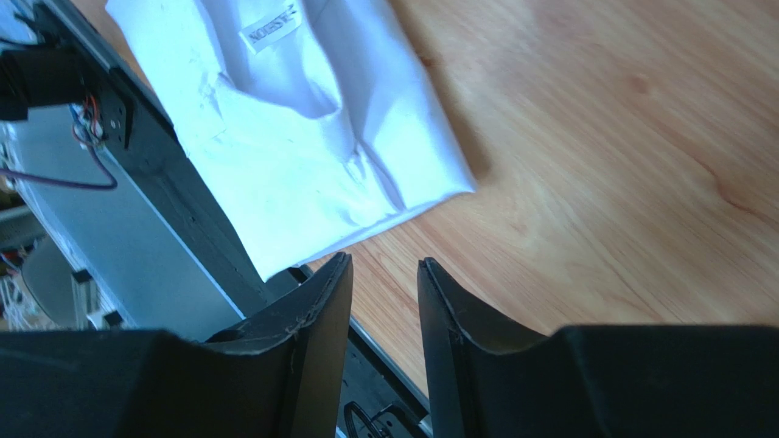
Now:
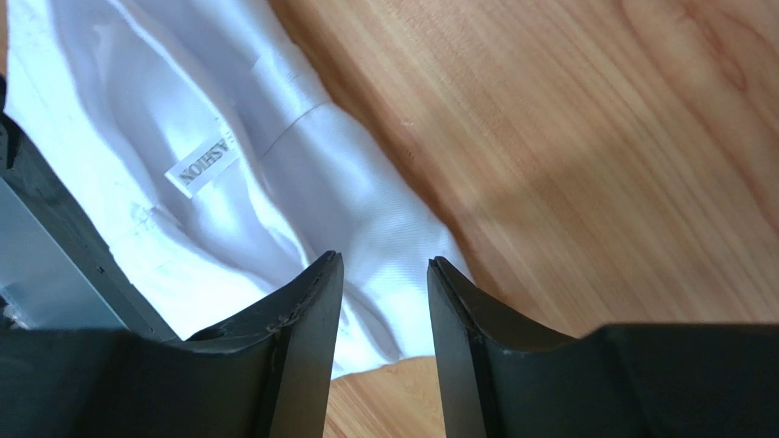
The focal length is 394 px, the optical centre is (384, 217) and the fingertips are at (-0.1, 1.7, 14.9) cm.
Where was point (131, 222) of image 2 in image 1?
[198, 96]
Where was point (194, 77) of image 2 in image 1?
out of view
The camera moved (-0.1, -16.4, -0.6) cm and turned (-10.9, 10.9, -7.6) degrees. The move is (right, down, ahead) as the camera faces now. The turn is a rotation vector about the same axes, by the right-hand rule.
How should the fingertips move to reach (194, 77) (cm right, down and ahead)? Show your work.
Same point in image 1: out of view, so can't triangulate
Estimated depth: about 16.4 cm
Right of the camera = (x - centre x) * depth / focal length = (194 - 384) * 16.4 / 394 = -7.9 cm
Down from the camera = (y - centre y) * depth / focal length = (77 - 217) * 16.4 / 394 = -5.8 cm
From the fingertips = (right, down, depth) - fingertips = (-7.9, -5.8, 16.4) - (-0.1, 1.7, 14.9) = (-7.8, -7.5, 1.5) cm
Is that point where the fingertips would close? no
